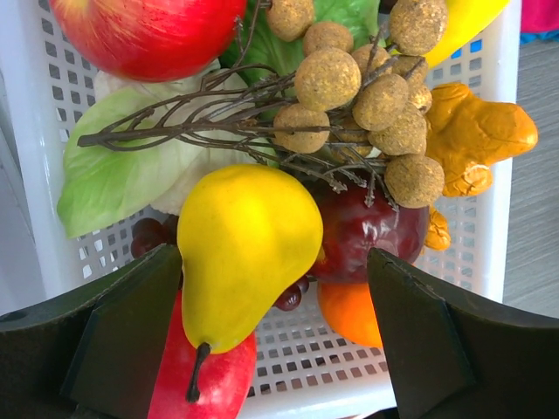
How far away from the fingertips is the dark red fruit @ (367, 231), in cm?
around 5.7 cm
Estimate how far the yellow pear @ (249, 244) sits to the left or right of the gripper tips. Measure in cm.
left 0.9 cm
left or right to line up w/ the red apple @ (205, 384)?
left
if the hand moves 3 cm straight ahead, does it still fall short of the orange @ (354, 314)
Reply YES or NO.
NO
would 4 cm of forward travel leave the gripper short of the ginger root @ (476, 135)
Reply YES or NO.
YES
To grab the orange @ (354, 314), do I steer left or right?
right
